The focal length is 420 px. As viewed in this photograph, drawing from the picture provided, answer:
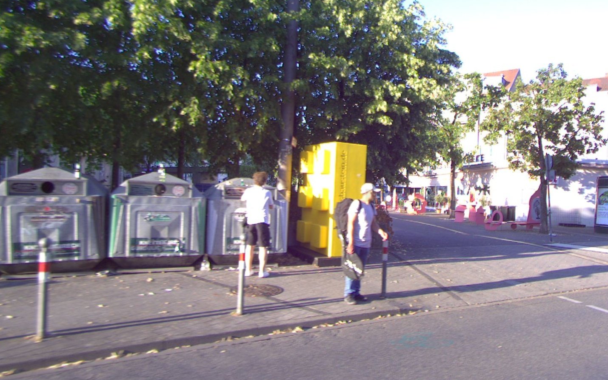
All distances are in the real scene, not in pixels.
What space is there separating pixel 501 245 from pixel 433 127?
4.48 metres

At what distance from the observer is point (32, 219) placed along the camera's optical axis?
6.57m

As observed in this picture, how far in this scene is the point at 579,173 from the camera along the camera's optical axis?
24.5 meters

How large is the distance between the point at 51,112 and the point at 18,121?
0.99 metres

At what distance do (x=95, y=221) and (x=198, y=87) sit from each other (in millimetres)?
3068

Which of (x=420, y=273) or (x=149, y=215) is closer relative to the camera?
(x=149, y=215)

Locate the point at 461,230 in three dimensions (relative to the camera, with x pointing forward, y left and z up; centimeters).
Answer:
(1745, -681, -168)

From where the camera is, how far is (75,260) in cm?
698

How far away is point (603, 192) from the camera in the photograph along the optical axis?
19.0 metres

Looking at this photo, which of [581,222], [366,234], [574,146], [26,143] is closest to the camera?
[366,234]

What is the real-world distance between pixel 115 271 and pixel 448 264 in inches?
251

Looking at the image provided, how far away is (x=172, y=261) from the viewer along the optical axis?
7573 mm

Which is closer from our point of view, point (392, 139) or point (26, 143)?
point (26, 143)

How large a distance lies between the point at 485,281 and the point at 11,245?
25.1 feet

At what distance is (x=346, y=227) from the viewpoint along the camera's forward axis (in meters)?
5.83

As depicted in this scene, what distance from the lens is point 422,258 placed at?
30.4 feet

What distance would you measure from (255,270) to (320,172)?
2.47 m

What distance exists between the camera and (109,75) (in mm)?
7743

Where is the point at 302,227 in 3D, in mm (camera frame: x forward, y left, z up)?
(9237, 22, -793)

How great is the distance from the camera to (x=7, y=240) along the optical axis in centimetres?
653

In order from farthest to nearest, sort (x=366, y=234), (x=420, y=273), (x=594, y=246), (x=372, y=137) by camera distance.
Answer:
(x=594, y=246) > (x=372, y=137) > (x=420, y=273) > (x=366, y=234)

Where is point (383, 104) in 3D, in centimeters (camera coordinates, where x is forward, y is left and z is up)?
(901, -173, 179)

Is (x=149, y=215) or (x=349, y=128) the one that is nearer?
(x=149, y=215)
